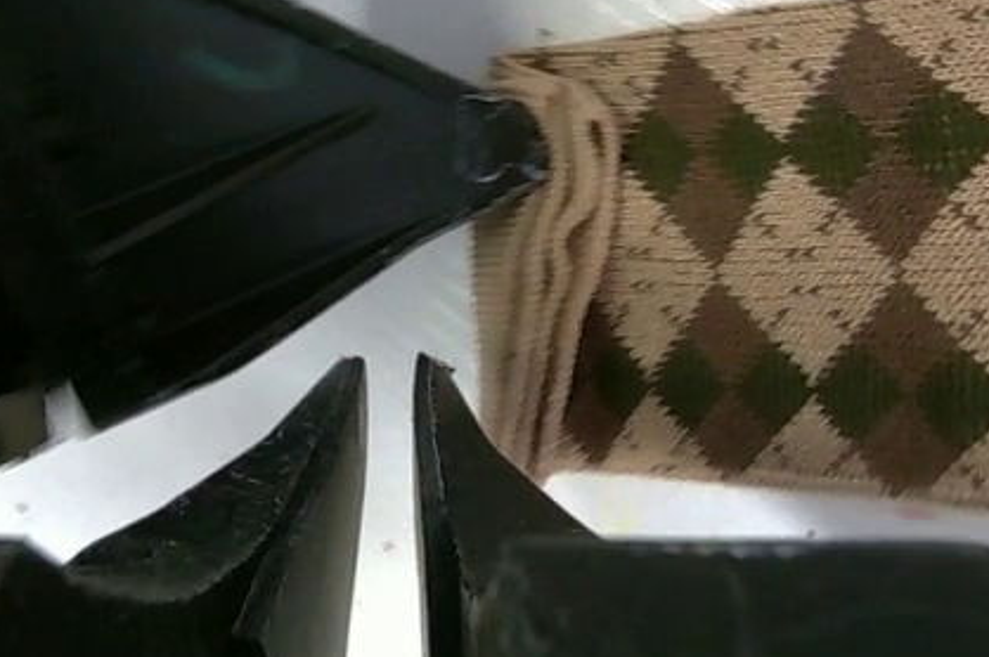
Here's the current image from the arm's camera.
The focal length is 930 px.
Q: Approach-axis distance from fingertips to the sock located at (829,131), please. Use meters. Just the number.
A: 0.022
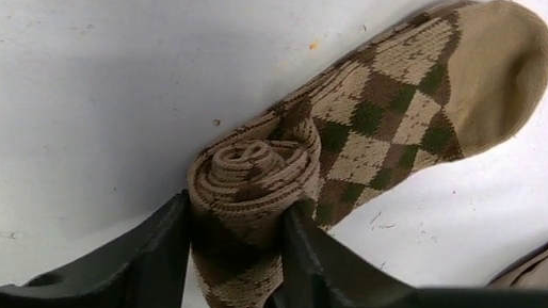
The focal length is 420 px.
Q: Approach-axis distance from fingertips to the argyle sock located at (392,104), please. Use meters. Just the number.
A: 0.040
